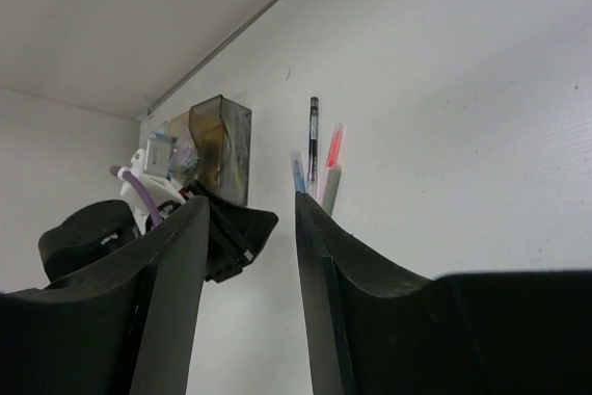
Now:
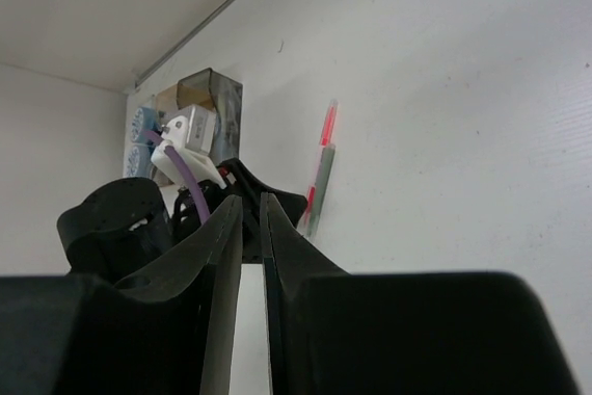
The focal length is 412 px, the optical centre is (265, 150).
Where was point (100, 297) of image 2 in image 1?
on the gripper
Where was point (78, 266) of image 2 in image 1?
moved
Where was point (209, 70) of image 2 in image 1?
[220, 96]
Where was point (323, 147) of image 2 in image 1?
[329, 168]
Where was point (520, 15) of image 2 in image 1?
[512, 42]
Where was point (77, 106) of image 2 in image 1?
[92, 133]
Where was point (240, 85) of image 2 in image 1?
[249, 111]
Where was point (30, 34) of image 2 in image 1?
[50, 65]
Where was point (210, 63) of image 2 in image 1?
[221, 90]
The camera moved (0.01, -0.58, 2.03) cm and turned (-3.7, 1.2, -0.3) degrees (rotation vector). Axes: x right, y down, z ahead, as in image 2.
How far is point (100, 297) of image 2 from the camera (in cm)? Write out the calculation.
Same point in image 1: it moves with the camera, so can't triangulate
Depth ≈ 4.1 cm
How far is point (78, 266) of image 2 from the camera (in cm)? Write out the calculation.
Same point in image 1: it moved, so can't triangulate
Depth ≈ 26.0 cm
